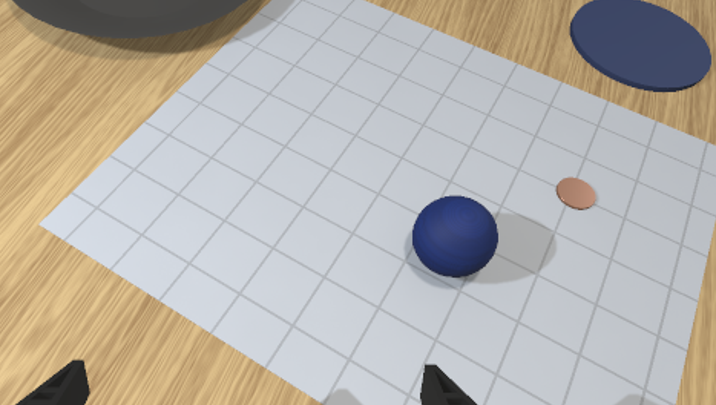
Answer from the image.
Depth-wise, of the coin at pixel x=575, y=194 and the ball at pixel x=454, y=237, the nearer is the ball.
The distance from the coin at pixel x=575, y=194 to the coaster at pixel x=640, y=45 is 14.9 cm.
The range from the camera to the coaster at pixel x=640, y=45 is 39.7 cm.
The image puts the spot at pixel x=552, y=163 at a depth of 32.7 cm.
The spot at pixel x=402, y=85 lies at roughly 34.7 cm from the camera.
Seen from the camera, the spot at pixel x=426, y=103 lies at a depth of 34.0 cm.
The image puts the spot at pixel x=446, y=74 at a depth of 35.8 cm.
